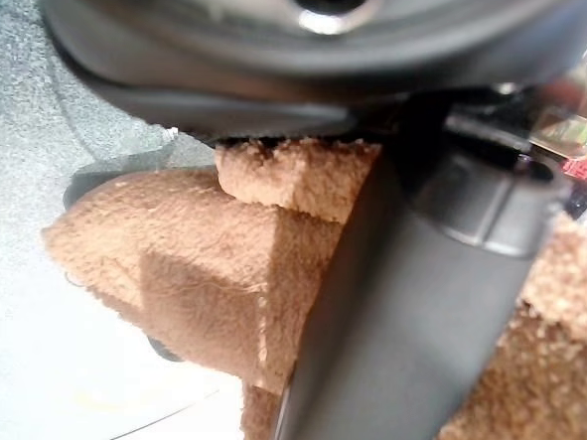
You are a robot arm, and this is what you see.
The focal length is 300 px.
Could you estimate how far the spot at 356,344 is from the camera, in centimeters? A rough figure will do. The camera is 6 cm from the spot at 356,344.
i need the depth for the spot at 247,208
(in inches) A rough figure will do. Looks like 3 in.
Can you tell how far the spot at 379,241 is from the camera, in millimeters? About 57 mm.
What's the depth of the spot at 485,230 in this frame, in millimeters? Depth: 50 mm.
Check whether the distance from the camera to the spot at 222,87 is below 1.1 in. no
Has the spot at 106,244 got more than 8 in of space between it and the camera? no
